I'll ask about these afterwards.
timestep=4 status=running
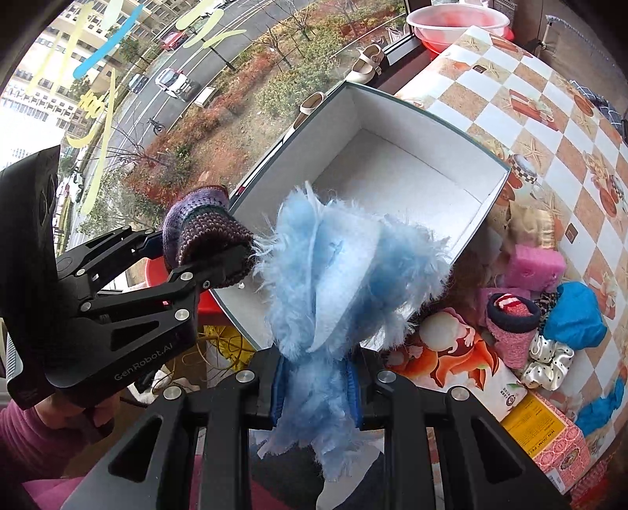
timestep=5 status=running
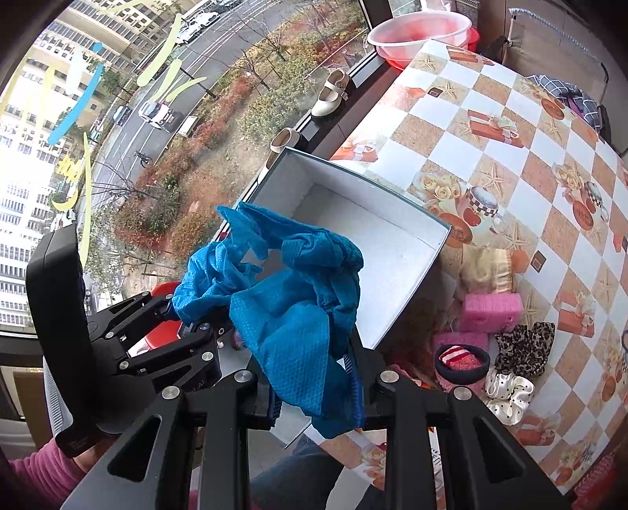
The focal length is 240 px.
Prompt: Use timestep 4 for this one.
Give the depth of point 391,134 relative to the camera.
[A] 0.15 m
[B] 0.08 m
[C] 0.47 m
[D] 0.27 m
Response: D

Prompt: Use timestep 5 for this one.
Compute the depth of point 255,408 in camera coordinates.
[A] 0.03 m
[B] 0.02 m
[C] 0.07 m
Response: C

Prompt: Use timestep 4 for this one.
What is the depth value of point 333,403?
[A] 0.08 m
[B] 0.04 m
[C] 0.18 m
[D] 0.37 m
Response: A

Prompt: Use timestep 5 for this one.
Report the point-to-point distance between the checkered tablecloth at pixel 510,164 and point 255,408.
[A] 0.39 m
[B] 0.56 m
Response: A

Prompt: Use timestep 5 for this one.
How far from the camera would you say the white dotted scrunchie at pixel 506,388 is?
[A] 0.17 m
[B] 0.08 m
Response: A

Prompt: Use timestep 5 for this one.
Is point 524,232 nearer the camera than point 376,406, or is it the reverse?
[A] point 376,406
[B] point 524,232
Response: A

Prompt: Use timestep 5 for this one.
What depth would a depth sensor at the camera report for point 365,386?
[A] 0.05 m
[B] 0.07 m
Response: B

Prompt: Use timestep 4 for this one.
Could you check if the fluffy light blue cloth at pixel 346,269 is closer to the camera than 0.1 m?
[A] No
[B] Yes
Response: B

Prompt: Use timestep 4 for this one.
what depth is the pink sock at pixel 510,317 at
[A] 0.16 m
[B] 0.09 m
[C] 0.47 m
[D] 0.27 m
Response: A

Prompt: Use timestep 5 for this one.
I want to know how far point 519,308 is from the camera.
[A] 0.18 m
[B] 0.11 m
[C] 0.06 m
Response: A

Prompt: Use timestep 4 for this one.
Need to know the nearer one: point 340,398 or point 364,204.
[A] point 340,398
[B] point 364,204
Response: A

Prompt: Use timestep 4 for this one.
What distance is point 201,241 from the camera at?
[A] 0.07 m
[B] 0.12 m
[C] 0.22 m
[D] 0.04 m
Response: B

